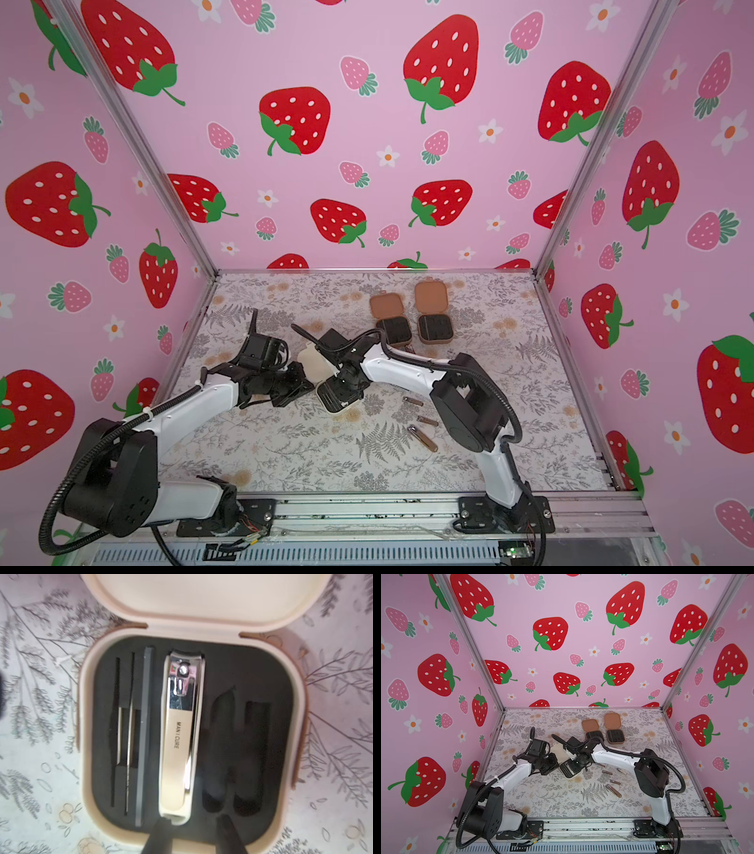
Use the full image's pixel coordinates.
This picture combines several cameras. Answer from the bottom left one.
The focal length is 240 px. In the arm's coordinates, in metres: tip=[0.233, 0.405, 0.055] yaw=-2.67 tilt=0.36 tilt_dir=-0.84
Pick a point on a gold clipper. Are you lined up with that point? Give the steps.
Gold clipper: at (180, 733)
Going straight down, the gripper lands at: (199, 794)
Gap right in the picture ≈ -0.010 m
Gap up in the picture ≈ 0.032 m
Picture right, in the arm's axes = (cos(yaw), sin(yaw)) = (cos(-2.67), sin(-2.67)) = (-0.891, -0.454)
Picture up, in the arm's axes = (-sin(yaw), cos(yaw)) = (0.454, -0.891)
Move = gap right × picture right + gap up × picture up = -0.010 × (-0.891, -0.454) + 0.032 × (0.454, -0.891) = (0.023, -0.024) m
New position = tip + move = (0.233, 0.405) + (0.023, -0.024) = (0.256, 0.381) m
Length of the move = √(0.023² + (-0.024)²) = 0.033 m
Lined up (within 0.02 m)? 0.033 ≥ 0.02, so no
